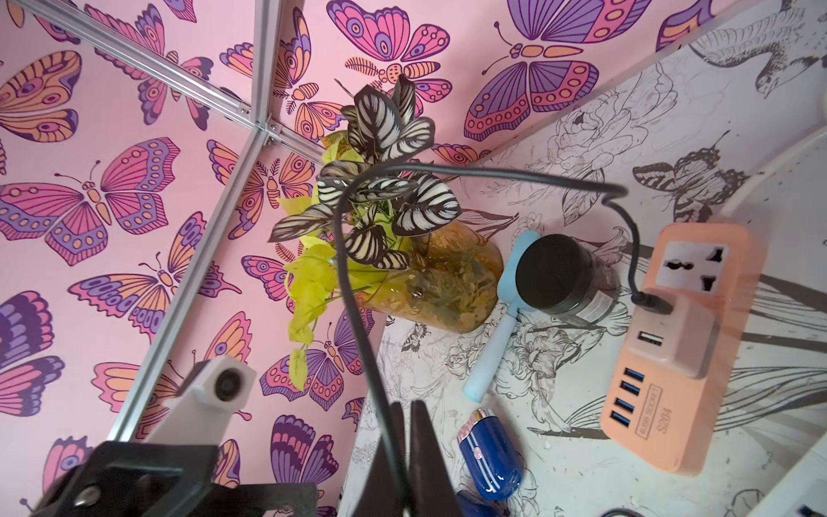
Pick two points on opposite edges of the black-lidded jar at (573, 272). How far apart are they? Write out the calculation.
Actual size ≈ 6.2 cm
Edges: (544, 311), (590, 252)
Apparent size = √((590 - 544)² + (311 - 252)²) = 75 px
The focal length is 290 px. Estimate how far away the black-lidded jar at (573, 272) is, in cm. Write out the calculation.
Distance = focal length × actual size / apparent size = 290 × 6.2 / 75 = 24.0 cm
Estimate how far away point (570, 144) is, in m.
0.38
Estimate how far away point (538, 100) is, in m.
0.44
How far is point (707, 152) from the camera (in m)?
0.24
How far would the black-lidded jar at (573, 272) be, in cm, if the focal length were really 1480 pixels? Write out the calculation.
Distance = focal length × actual size / apparent size = 1480 × 6.2 / 75 = 122.3 cm
